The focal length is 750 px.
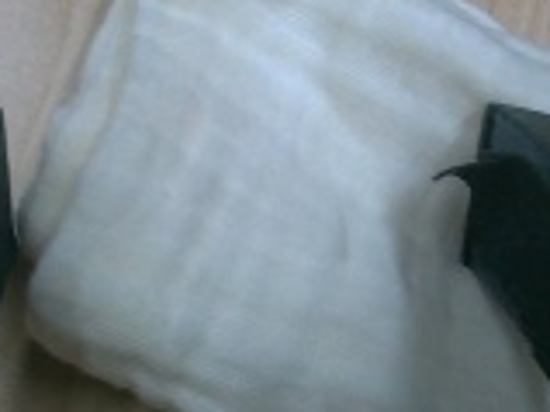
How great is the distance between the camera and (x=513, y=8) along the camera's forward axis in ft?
0.42

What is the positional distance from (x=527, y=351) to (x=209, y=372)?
0.04 metres

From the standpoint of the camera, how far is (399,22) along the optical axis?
0.341 feet

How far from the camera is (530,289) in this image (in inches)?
3.41

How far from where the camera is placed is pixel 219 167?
9.4 centimetres

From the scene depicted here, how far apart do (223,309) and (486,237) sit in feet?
0.11

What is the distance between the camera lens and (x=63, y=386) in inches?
4.01

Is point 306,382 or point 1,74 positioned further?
point 1,74

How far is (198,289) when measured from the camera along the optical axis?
0.09m

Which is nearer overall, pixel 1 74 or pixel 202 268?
pixel 202 268

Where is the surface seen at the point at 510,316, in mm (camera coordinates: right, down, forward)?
(28, 13, 95)

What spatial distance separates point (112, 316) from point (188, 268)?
0.01 metres

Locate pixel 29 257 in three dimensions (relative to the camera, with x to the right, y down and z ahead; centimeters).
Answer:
(-3.1, 0.7, 9.2)

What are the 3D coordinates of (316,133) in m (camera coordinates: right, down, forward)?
(0.005, -0.010, 0.099)

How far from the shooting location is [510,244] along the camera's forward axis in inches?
3.54

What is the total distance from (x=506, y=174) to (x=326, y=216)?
2.2cm

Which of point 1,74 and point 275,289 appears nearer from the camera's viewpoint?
point 275,289

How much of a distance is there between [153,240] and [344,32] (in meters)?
0.04

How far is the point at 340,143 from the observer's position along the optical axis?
0.10 m

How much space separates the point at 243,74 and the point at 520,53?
0.144 feet

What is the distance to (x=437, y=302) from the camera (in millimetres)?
95
